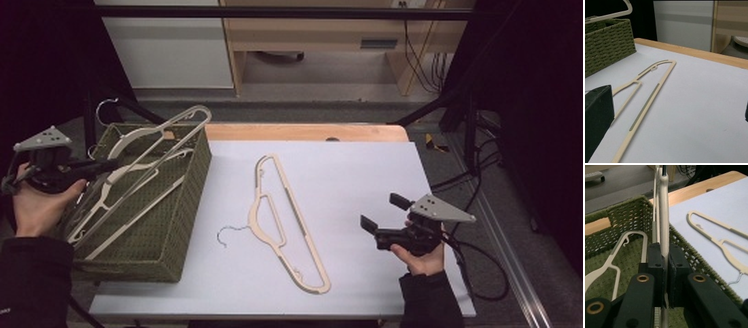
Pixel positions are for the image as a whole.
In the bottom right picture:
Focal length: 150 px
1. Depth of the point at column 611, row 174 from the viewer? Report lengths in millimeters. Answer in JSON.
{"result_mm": 1799}
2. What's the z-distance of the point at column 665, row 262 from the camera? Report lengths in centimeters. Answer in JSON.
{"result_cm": 9.0}
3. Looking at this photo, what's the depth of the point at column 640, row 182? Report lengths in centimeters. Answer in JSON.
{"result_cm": 172.9}
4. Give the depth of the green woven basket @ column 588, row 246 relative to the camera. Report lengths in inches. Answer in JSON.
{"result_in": 12.6}
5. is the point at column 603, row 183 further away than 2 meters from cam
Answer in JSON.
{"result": false}
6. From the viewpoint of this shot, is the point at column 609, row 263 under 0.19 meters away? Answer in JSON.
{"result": false}
